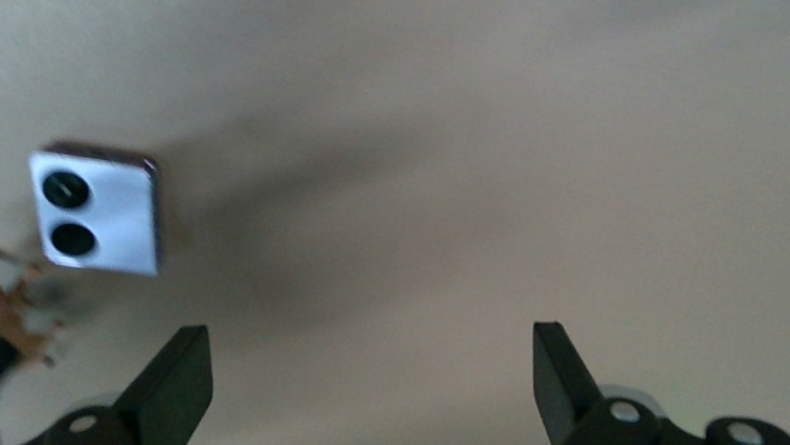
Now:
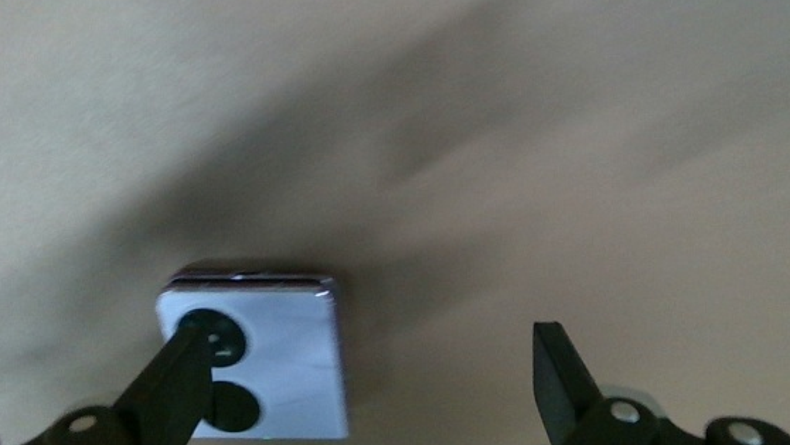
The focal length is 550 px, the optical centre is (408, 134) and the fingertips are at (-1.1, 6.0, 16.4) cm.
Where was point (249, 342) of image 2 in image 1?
[93, 198]
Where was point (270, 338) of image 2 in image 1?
[107, 197]
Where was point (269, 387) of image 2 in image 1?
[104, 230]
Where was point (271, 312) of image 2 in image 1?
[110, 179]
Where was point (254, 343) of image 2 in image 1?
[95, 199]
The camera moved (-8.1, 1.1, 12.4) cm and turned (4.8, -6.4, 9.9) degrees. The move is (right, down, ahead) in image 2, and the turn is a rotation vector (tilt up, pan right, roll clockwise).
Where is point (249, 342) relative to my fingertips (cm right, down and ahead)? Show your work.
Match in image 1: (93, 198)
Lens distortion: too large to triangulate
Depth ≈ 23.4 cm
Right of the camera = (x - centre x) * depth / focal length = (249 - 408) * 23.4 / 550 = -6.8 cm
Down from the camera = (y - centre y) * depth / focal length = (342 - 134) * 23.4 / 550 = 8.8 cm
Offset = (right, down, depth) - fingertips = (-6.8, 8.8, 23.4) - (-1.1, 6.0, 16.4) = (-5.7, 2.8, 7.0) cm
Would the fingertips close on that exact spot? no
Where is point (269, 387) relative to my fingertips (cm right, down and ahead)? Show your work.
Match in image 1: (104, 230)
Lens distortion: too large to triangulate
Depth ≈ 24.3 cm
Right of the camera = (x - centre x) * depth / focal length = (269 - 408) * 24.3 / 550 = -6.1 cm
Down from the camera = (y - centre y) * depth / focal length = (387 - 134) * 24.3 / 550 = 11.2 cm
Offset = (right, down, depth) - fingertips = (-6.1, 11.2, 24.3) - (-1.1, 6.0, 16.4) = (-5.0, 5.2, 7.9) cm
Would the fingertips close on that exact spot? no
